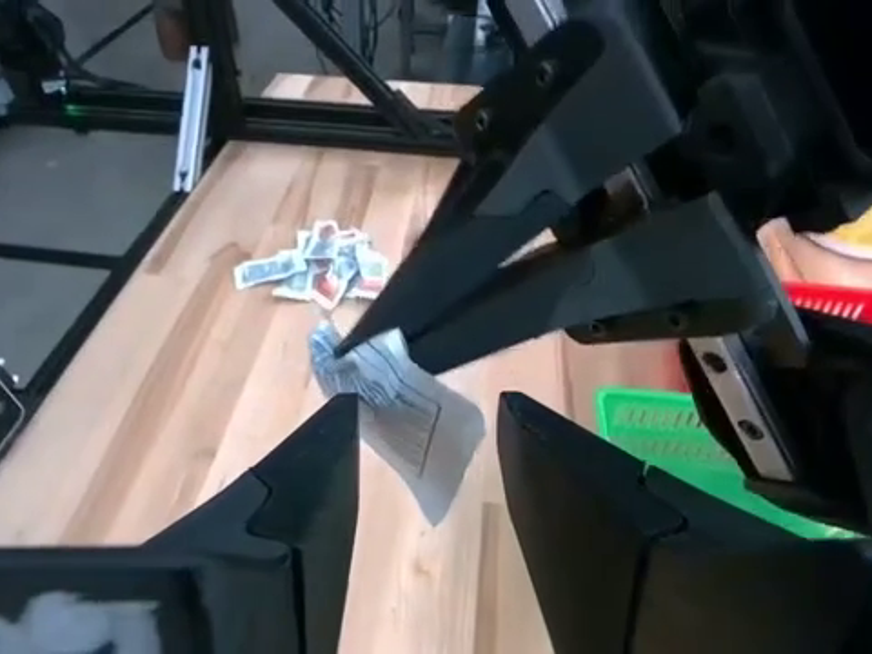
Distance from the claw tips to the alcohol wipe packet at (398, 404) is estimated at 0.9 centimetres.
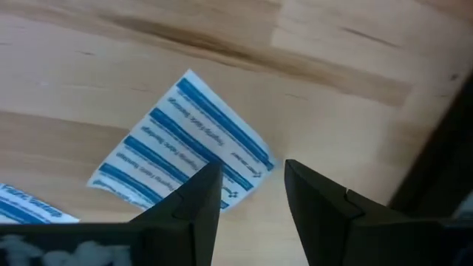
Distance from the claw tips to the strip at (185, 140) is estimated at 3.6 centimetres.
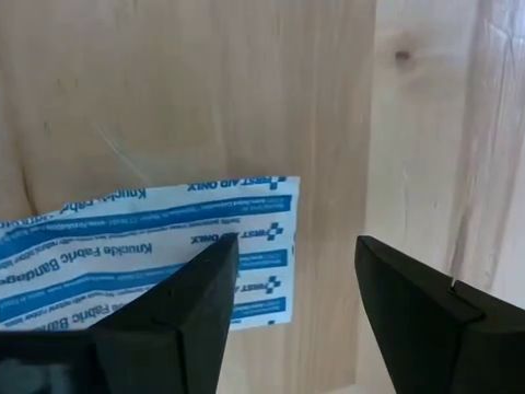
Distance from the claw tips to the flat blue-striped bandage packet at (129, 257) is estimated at 5.1 centimetres.
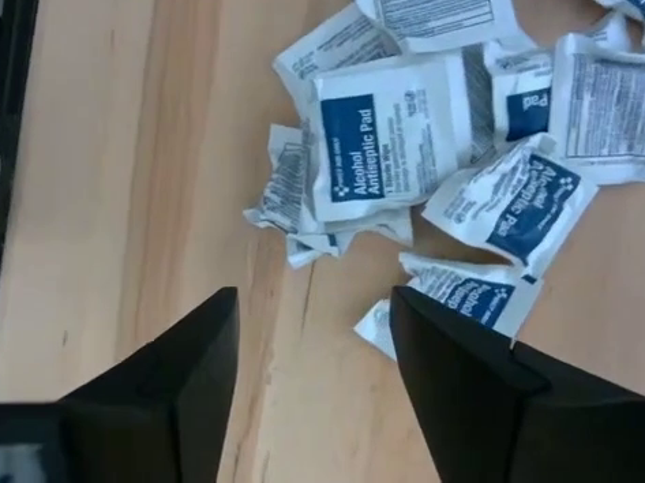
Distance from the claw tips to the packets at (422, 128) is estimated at 8.3 centimetres.
